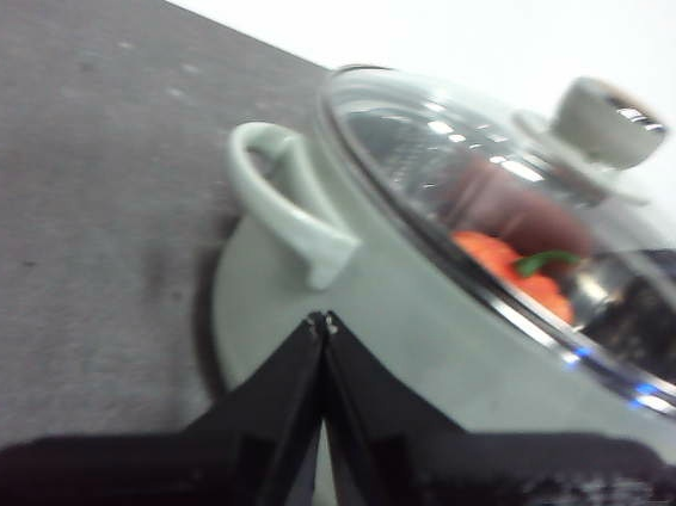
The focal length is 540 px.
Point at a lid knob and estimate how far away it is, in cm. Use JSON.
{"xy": [601, 121], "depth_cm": 22.3}
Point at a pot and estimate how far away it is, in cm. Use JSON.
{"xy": [380, 216], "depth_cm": 18.1}
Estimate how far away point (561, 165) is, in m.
0.234
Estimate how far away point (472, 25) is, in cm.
82.3
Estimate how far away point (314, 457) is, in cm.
10.9
